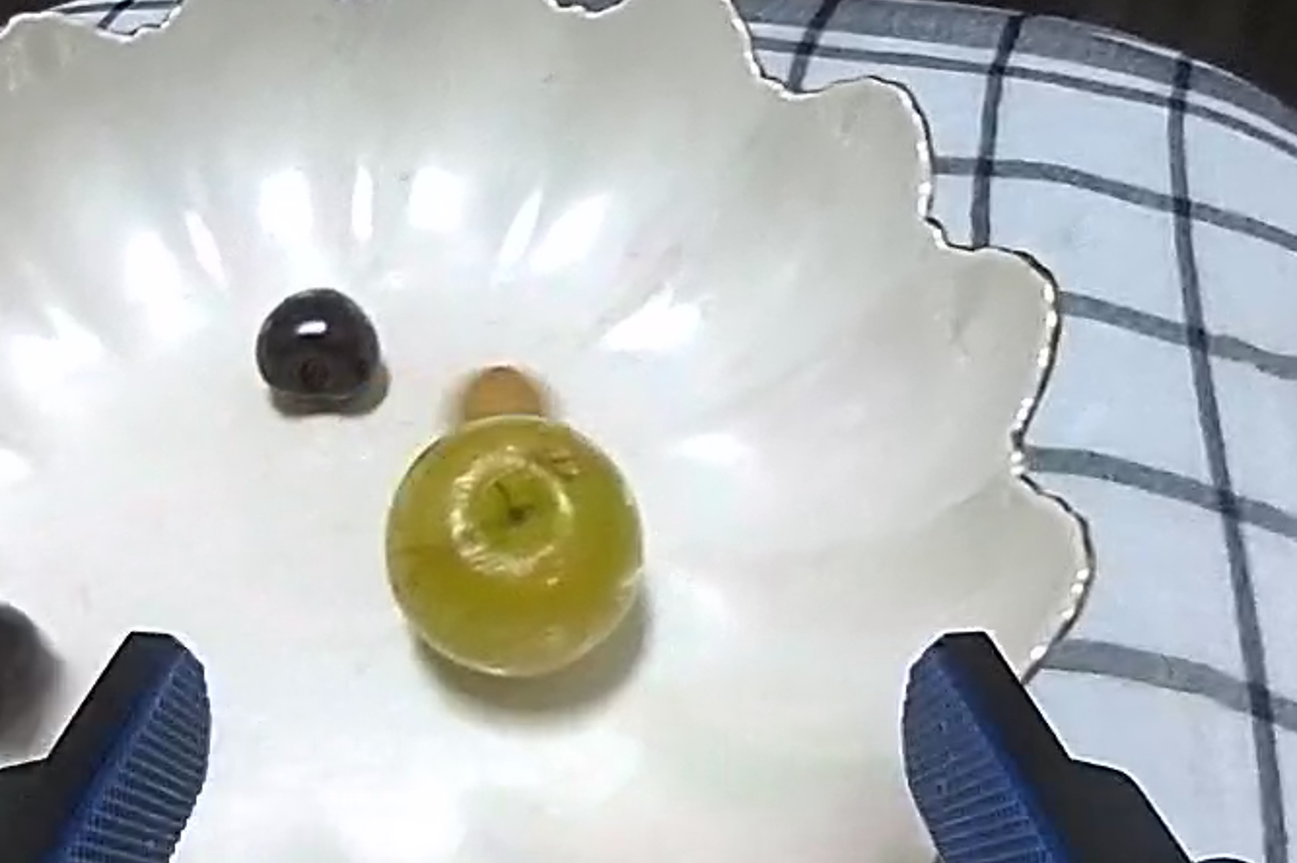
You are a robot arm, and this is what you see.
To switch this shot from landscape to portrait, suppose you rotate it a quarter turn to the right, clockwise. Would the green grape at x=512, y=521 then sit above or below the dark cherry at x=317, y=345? below
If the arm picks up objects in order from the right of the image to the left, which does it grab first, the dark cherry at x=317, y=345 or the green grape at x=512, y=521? the green grape
